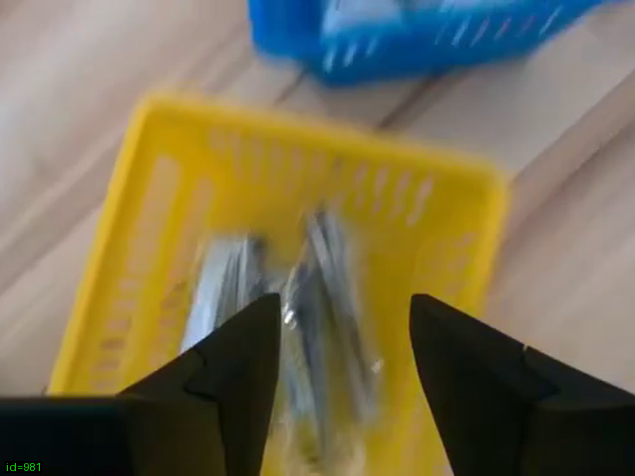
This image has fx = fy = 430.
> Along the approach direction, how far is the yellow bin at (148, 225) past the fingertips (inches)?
1.7
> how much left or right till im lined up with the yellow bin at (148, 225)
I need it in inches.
2.6 to the left
